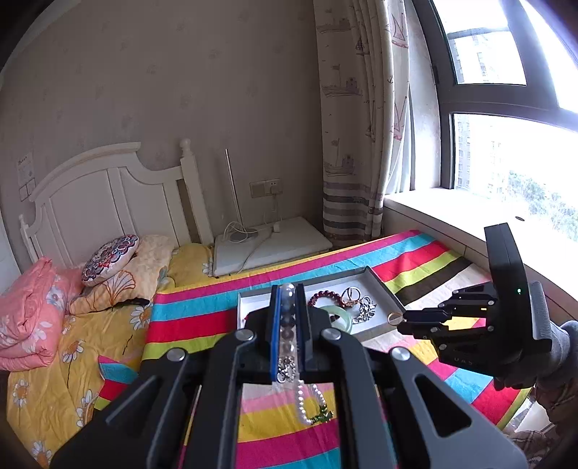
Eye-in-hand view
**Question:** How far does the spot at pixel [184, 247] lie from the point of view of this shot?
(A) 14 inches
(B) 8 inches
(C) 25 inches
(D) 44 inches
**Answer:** D

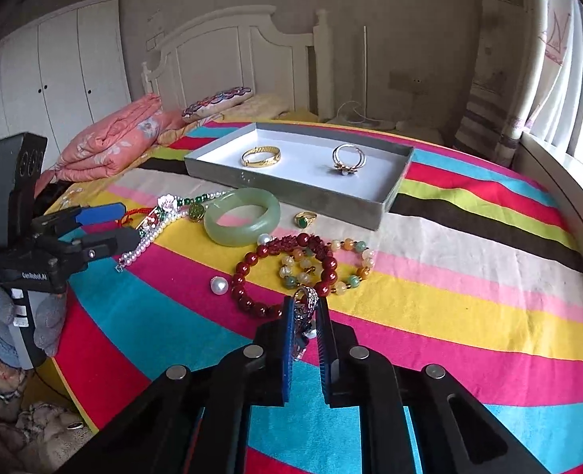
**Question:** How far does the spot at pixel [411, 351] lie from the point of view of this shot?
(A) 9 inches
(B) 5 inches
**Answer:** B

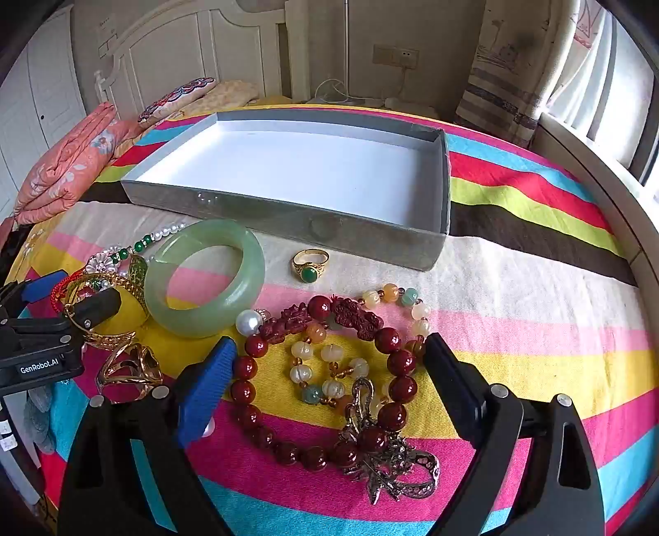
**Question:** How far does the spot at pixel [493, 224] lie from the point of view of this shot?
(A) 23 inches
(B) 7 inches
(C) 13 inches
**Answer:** B

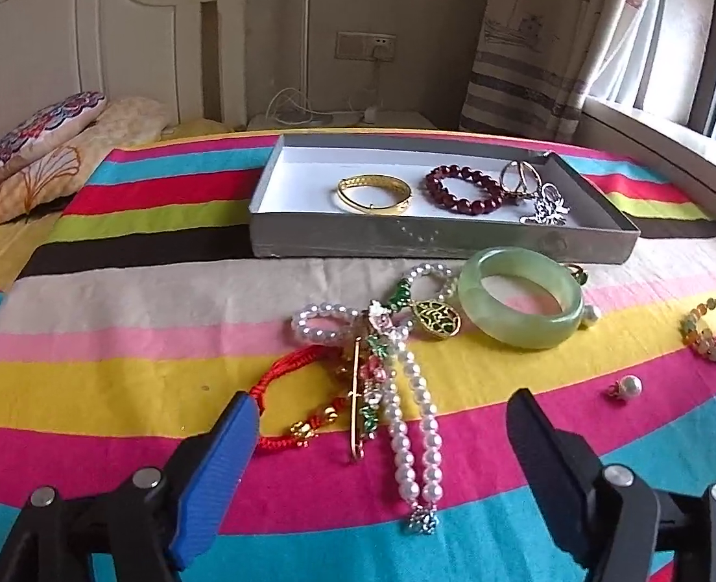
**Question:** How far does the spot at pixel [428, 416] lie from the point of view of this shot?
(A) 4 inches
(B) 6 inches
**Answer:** B

